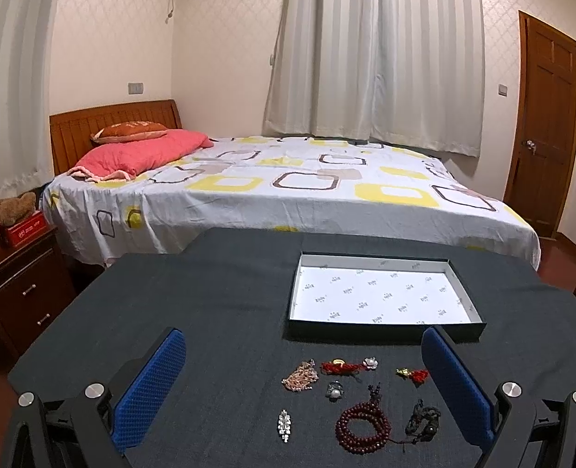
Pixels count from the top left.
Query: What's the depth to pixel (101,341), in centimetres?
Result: Approx. 38.2 cm.
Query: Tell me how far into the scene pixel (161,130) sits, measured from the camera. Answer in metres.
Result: Approx. 1.516 m.
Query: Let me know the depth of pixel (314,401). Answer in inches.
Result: Approx. 12.2 in.
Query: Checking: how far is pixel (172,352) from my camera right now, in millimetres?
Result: Approx. 96 mm.
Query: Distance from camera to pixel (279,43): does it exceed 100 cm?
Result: Yes.
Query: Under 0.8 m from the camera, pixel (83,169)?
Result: No.
